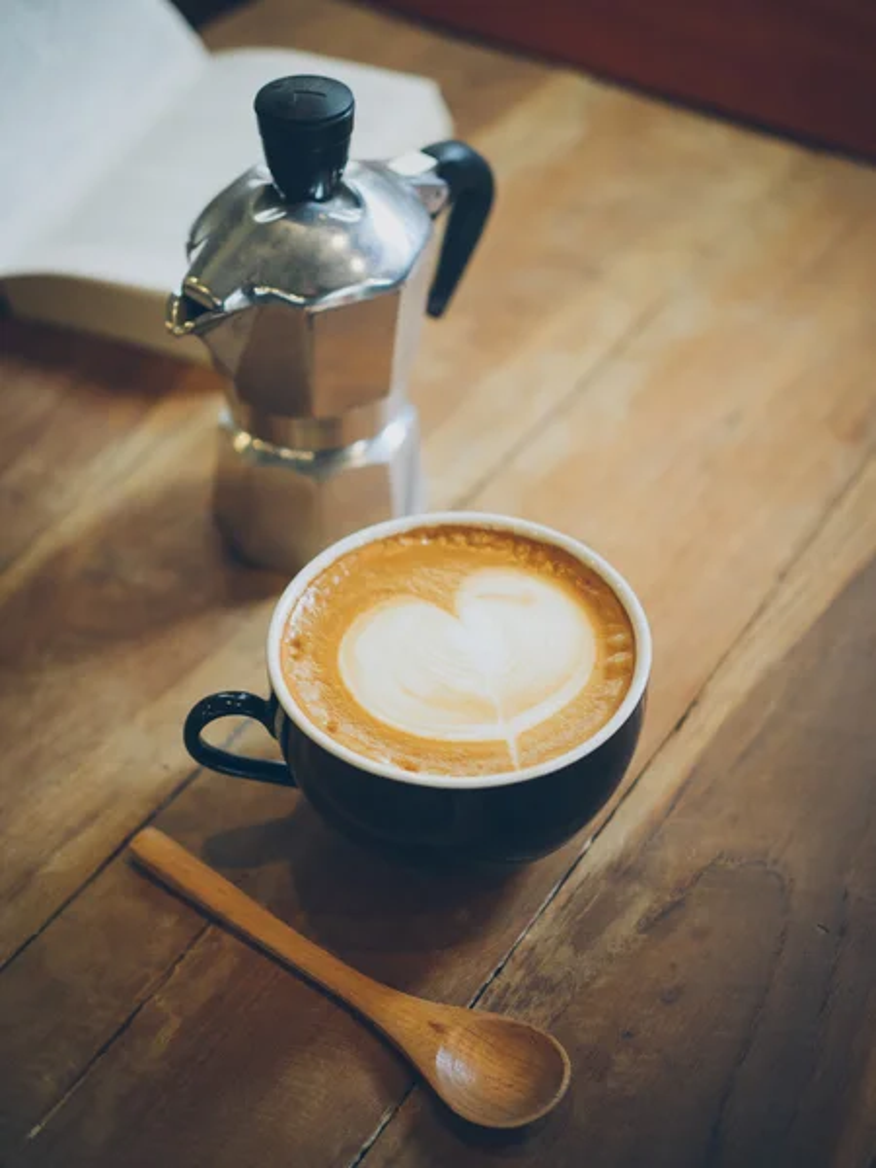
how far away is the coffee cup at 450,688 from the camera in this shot 53.3 cm
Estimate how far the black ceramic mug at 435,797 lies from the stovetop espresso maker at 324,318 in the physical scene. 15.7 cm
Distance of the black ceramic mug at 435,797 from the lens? 49.8 cm
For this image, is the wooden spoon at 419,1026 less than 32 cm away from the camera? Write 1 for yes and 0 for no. 0
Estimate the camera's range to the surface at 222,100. 83.0 cm
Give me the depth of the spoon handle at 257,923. 54.1 cm
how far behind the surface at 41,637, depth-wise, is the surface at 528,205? 20.2 cm
